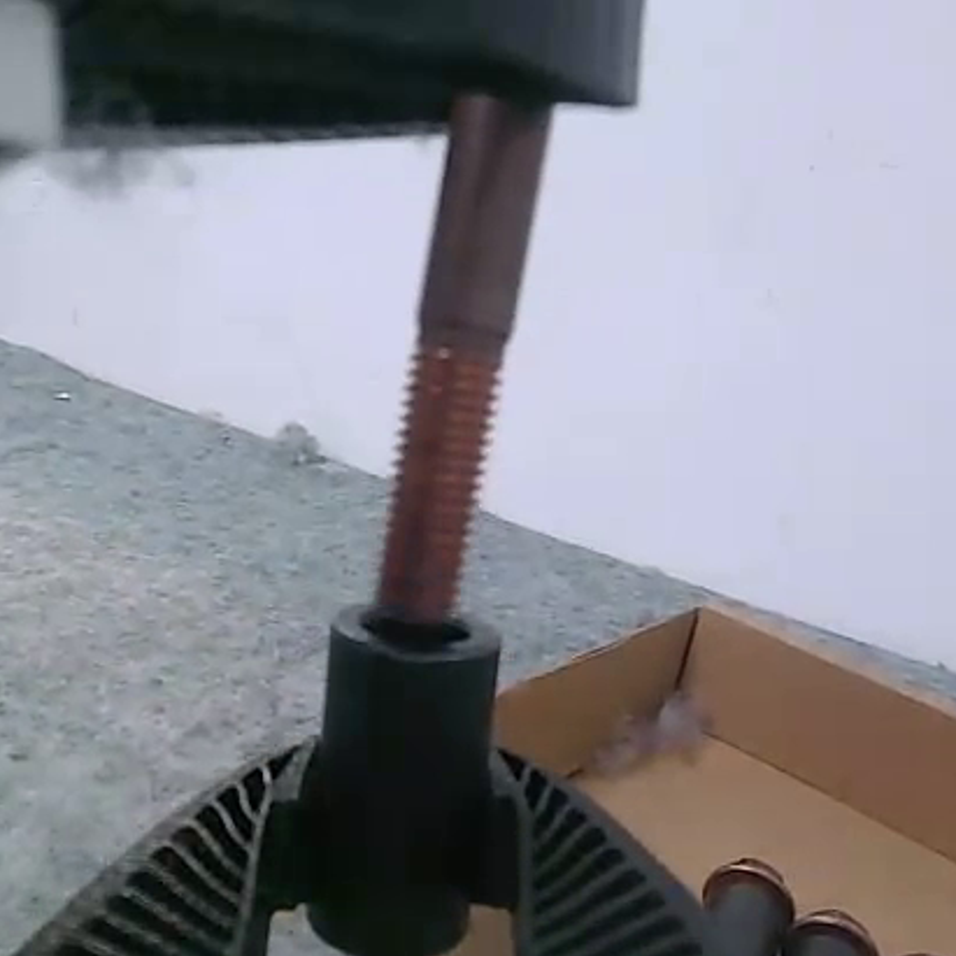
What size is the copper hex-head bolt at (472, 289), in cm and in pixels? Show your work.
True size ≈ 5.0 cm
Opposite edges: (416, 622), (504, 101)
Size in pixels = √((504 - 416)² + (622 - 101)²) = 528 px
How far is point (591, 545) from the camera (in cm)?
49.4
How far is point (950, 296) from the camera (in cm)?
39.0
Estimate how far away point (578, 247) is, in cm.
46.2
